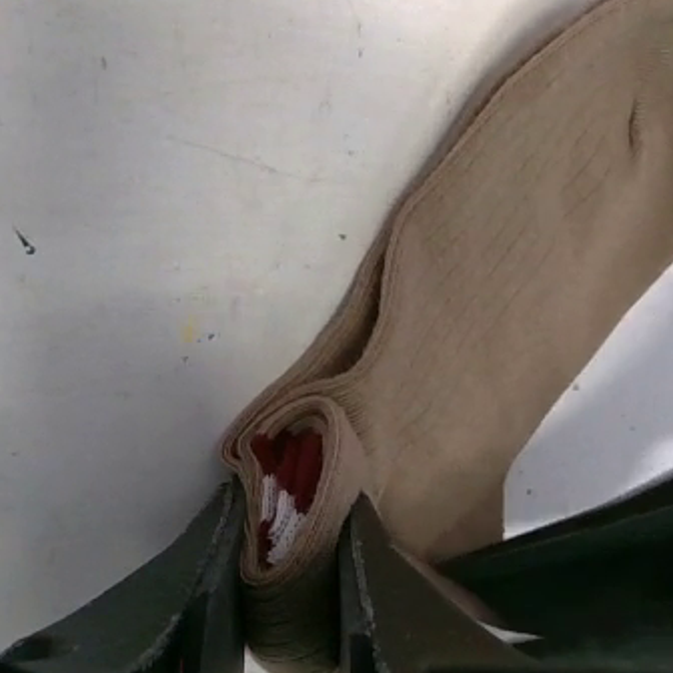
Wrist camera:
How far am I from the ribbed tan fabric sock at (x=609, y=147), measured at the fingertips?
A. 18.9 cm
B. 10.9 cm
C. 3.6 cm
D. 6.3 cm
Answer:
B
